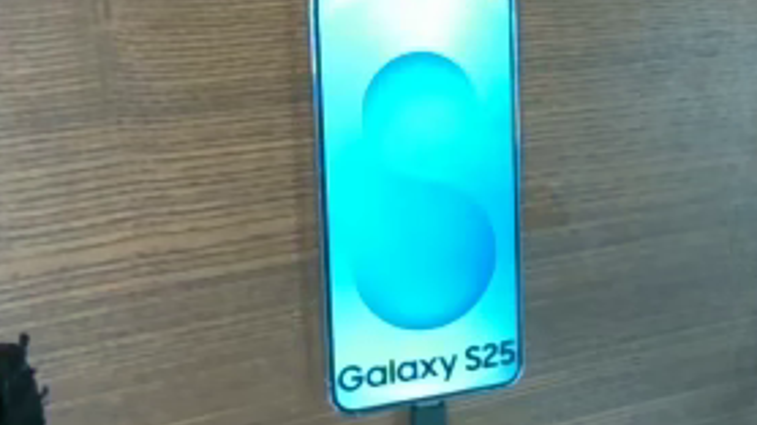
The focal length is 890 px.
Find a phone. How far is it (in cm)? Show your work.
Location: (415, 44)
Opposite edges: (320, 195), (516, 191)
Apparent size = sqrt((516 - 320)^2 + (195 - 191)^2) = 196 px
True size: about 6.9 cm
Depth = focal length * true size / apparent size = 890 * 6.9 / 196 = 31.3 cm
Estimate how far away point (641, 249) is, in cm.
34.2
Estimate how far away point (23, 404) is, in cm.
9.3
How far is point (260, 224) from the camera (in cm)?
28.9
